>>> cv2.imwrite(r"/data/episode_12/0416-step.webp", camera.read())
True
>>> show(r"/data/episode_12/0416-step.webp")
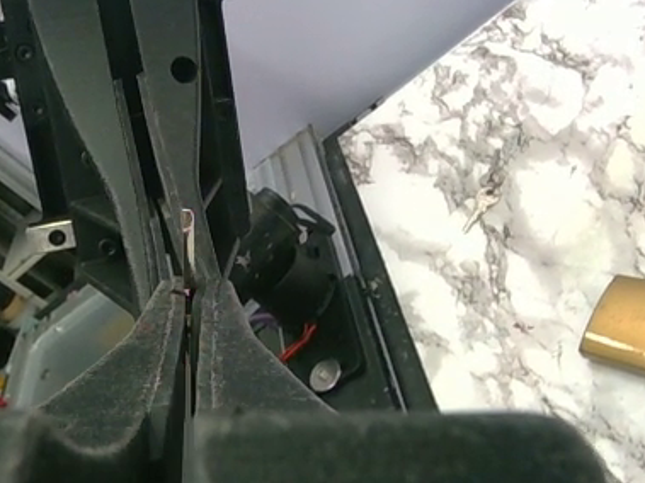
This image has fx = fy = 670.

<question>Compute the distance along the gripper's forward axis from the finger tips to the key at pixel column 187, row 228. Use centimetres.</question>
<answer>2.2 centimetres.</answer>
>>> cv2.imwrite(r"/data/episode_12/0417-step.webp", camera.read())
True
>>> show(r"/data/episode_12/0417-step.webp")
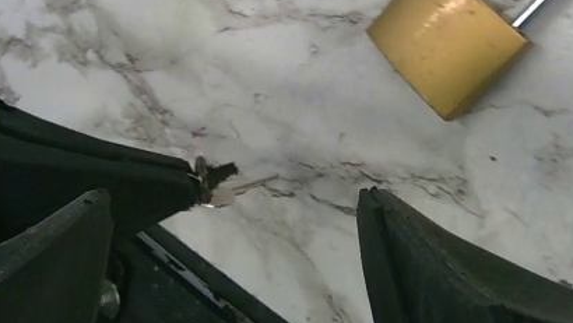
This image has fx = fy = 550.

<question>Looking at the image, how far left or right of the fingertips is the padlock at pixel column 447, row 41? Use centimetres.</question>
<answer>Right by 8.3 centimetres.</answer>
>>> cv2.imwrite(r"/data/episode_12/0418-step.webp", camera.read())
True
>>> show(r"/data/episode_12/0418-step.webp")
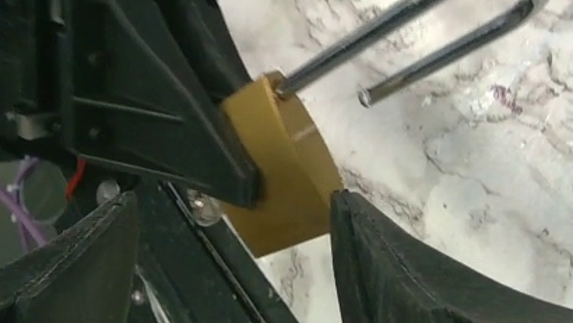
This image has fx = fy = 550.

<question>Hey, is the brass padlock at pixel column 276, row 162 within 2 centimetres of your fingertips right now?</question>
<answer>Nope.</answer>
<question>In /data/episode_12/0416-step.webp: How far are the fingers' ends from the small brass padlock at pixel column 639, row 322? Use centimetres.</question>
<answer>33.7 centimetres.</answer>
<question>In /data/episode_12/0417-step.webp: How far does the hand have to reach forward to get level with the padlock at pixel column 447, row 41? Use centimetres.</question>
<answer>9.0 centimetres.</answer>
